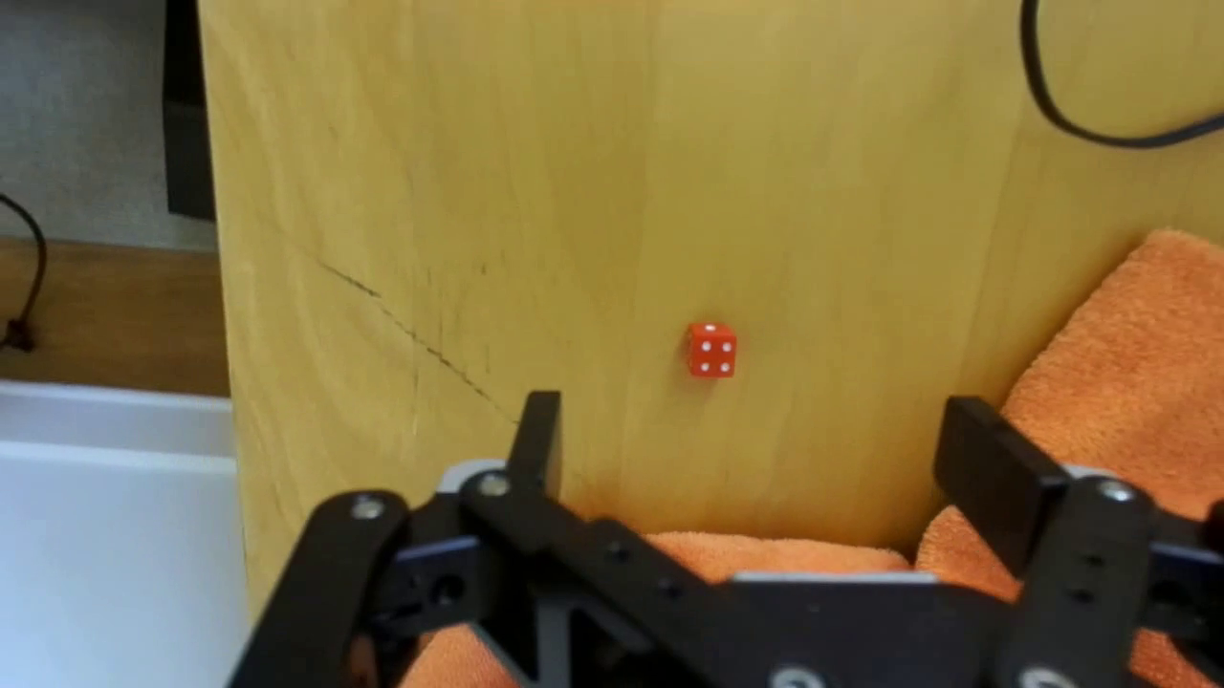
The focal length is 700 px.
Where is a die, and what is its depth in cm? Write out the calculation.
Pixel: (712, 351)
Opposite edges: (711, 323), (711, 377)
Apparent span = 377 − 323 = 54 px
Real span ≈ 2.0 cm
Distance = focal length × real span ÷ apparent span = 700 × 2.0 ÷ 54 = 25.9 cm
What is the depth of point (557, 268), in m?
0.25
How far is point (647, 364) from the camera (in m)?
0.26
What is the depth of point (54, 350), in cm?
107.1
